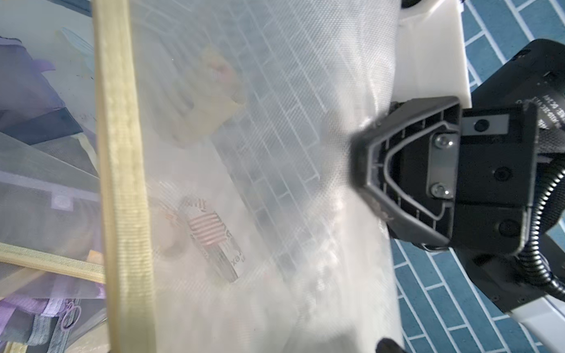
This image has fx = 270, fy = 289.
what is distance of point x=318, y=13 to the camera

~9.5 centimetres

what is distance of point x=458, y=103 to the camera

~12.8 centimetres

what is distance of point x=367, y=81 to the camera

~10.9 centimetres

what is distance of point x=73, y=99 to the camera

~36.9 centimetres

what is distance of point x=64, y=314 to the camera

~23.1 centimetres

